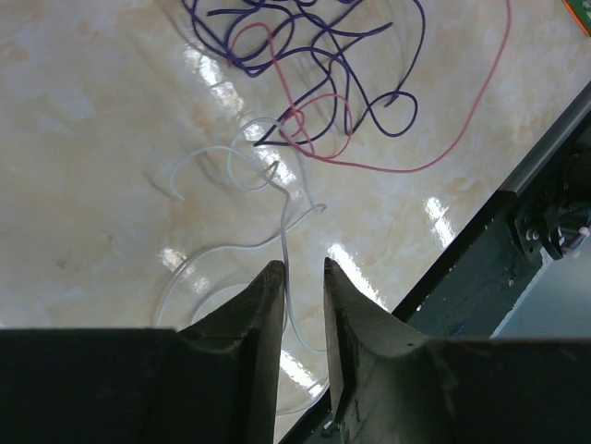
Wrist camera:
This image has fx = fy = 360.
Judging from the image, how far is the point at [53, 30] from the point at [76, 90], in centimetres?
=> My estimate is 2.3 centimetres.
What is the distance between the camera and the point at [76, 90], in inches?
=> Roughly 6.0 inches.
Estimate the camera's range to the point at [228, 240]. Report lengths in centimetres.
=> Roughly 20.5 centimetres from the viewpoint.
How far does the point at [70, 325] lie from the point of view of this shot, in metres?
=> Depth: 0.173 metres.
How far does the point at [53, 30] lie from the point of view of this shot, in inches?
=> I'd say 5.7 inches.
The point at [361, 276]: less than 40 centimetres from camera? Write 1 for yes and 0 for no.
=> 1
